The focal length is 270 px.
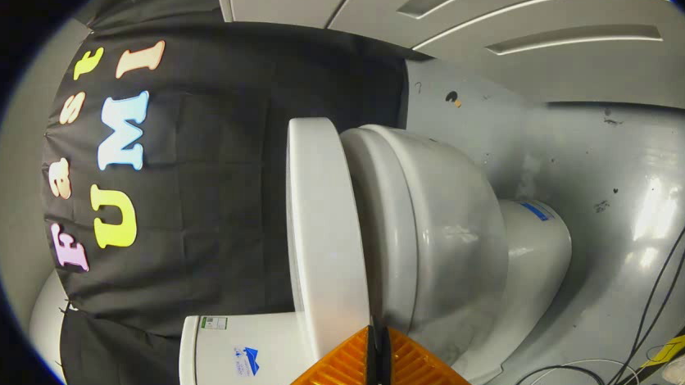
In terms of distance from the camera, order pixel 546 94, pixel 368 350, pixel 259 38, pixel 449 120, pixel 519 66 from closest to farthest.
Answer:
1. pixel 368 350
2. pixel 519 66
3. pixel 546 94
4. pixel 449 120
5. pixel 259 38

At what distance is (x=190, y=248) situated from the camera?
40.19 inches

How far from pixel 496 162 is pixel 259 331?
0.69m

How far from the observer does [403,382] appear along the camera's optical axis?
76 mm

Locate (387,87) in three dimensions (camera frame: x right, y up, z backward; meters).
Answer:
(0.179, 0.540, -1.098)

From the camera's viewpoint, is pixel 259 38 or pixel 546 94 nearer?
pixel 546 94

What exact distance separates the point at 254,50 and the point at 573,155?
117.9 centimetres

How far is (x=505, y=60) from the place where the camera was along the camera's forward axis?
250 millimetres

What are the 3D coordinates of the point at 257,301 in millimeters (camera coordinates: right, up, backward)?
(-413, -558, -1109)

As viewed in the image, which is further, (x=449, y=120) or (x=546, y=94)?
(x=449, y=120)

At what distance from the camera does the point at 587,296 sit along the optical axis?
0.28 meters

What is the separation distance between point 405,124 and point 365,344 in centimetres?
103.9

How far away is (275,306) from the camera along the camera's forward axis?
1.13m

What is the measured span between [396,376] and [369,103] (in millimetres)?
1137

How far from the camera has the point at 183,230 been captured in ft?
3.31

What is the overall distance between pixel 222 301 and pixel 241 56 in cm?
122.8

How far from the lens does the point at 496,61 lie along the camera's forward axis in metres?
0.26

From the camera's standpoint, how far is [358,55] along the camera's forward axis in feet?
3.45

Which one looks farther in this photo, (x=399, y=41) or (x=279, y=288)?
(x=279, y=288)

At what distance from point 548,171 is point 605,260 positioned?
23.4 centimetres

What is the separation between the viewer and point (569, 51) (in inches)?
6.36

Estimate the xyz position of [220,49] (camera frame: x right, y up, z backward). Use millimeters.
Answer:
(-555, 716, -918)

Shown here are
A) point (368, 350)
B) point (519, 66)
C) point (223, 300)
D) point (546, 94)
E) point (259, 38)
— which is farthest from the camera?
point (223, 300)
